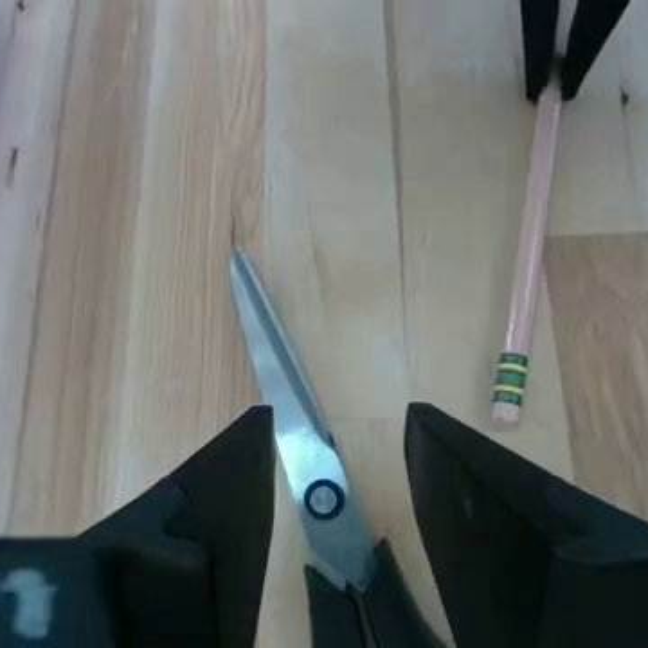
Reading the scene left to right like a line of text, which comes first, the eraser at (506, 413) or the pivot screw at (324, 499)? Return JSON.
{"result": "the pivot screw"}
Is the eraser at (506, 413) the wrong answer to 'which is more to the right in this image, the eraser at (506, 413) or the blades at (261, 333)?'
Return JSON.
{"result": "no"}
